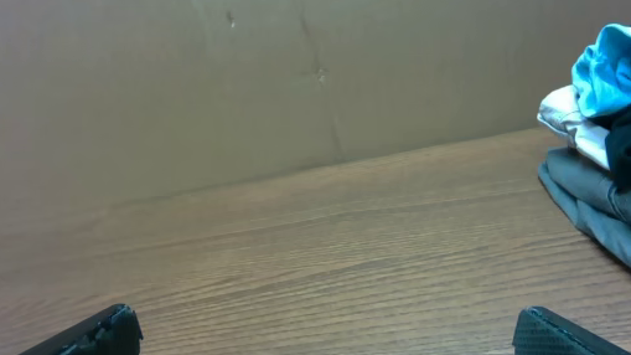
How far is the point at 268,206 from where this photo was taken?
0.582 m

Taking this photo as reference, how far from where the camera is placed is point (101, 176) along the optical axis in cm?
72.6

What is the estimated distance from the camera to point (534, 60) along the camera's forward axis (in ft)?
1.797

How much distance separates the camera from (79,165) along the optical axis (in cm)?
72.1

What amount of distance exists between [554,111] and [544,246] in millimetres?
142

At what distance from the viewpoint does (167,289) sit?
462mm

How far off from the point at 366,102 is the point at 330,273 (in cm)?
29.7

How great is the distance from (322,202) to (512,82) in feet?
1.052

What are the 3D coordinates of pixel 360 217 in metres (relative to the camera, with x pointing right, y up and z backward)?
(0.054, -0.049, -0.486)

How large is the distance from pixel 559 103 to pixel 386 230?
0.220 m

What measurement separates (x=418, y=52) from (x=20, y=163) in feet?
2.348

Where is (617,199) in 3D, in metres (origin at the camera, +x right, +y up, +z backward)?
(0.248, -0.018, -0.320)

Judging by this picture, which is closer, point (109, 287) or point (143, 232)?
point (109, 287)

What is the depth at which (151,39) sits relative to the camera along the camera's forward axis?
23.52 inches

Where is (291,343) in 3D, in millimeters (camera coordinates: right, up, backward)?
(-20, -140, -339)

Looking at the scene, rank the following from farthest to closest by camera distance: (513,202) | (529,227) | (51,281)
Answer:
(51,281) > (513,202) > (529,227)

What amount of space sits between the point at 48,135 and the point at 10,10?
0.656ft

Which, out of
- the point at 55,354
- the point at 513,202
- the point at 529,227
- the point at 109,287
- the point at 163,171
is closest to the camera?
the point at 55,354

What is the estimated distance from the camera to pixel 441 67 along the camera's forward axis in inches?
22.44

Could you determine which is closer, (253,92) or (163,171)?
(253,92)

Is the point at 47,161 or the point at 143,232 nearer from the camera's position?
the point at 143,232

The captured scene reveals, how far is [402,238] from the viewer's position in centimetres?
42.5

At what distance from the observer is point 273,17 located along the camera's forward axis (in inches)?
22.32
